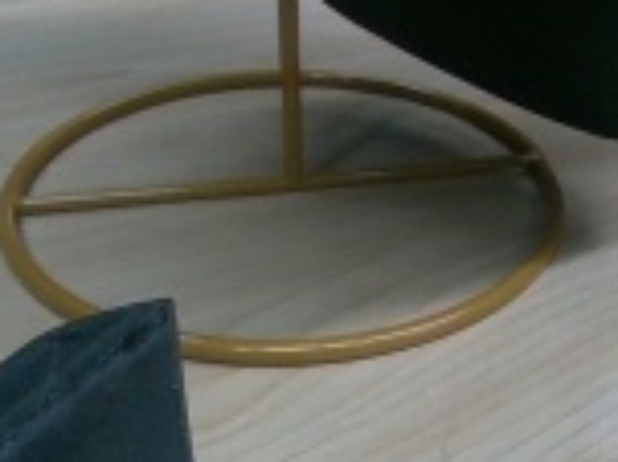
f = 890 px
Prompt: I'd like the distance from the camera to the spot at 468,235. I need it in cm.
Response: Approx. 25.4 cm.

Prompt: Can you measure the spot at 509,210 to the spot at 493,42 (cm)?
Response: Approx. 6.1 cm.

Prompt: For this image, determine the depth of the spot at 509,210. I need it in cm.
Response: Approx. 26.5 cm.

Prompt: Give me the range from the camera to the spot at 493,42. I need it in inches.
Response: Approx. 8.8 in.

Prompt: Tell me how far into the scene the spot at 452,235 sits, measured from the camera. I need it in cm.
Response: Approx. 25.5 cm.

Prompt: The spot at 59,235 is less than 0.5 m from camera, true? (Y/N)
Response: Y.

